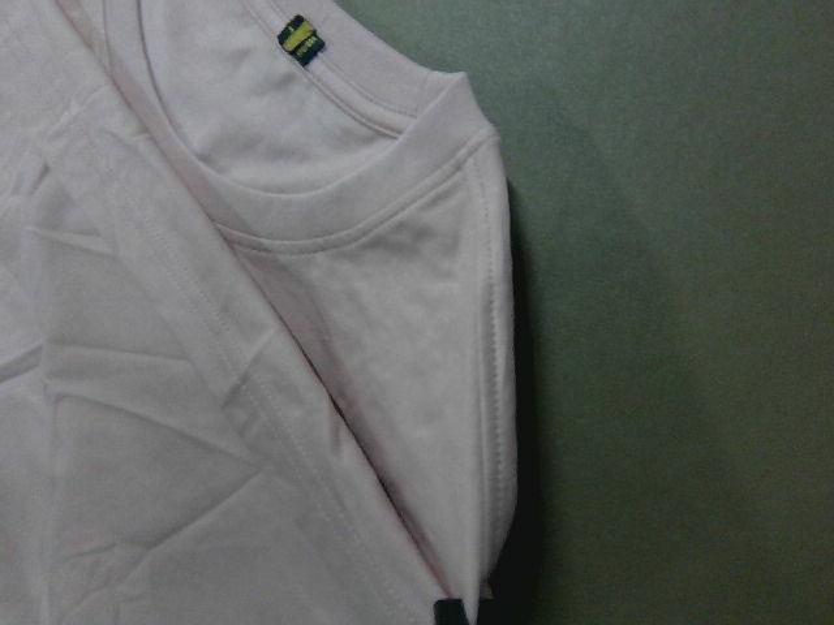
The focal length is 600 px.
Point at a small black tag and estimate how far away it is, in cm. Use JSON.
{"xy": [300, 39], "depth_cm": 21.1}
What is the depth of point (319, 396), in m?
0.201
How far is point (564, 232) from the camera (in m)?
0.185
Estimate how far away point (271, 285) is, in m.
0.212
